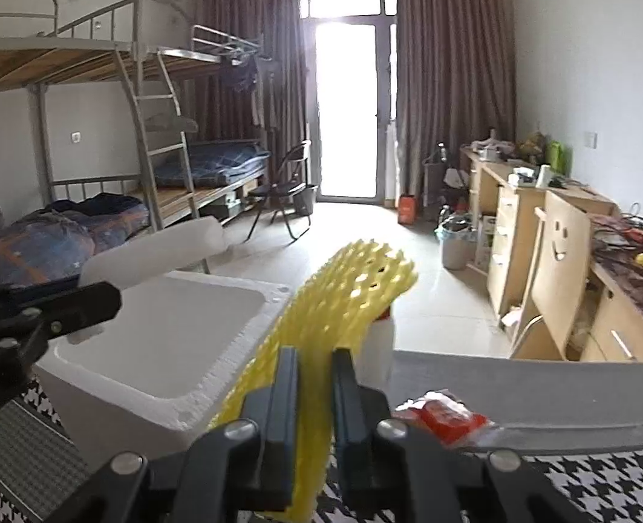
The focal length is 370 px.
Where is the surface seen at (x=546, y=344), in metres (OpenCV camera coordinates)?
(0.897, 0.326, 1.257)

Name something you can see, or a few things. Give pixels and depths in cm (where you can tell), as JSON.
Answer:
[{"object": "yellow foam net", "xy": [343, 287]}, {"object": "foam box", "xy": [168, 335], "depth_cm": 36.2}, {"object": "white sheet", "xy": [156, 256], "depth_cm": 17.3}, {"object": "smiley chair", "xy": [564, 244], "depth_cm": 93.4}]

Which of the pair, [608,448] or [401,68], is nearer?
[608,448]

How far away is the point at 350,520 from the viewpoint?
0.876ft

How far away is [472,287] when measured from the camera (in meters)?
2.235

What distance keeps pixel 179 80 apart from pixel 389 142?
223.9 centimetres

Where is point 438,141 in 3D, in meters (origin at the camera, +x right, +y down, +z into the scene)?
(1.144, -1.160, 3.359)

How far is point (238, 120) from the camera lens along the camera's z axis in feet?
12.050

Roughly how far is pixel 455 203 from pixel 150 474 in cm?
316.7

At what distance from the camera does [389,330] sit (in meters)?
0.305

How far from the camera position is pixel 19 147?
1.769 m

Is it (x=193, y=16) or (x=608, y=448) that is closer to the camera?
(x=608, y=448)

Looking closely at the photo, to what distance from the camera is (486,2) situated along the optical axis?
269.7cm

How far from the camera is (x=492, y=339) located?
1744mm

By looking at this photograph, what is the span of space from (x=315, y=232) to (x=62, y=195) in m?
2.078

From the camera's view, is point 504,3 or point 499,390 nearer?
point 499,390

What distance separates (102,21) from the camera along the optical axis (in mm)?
2169

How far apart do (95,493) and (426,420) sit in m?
0.362
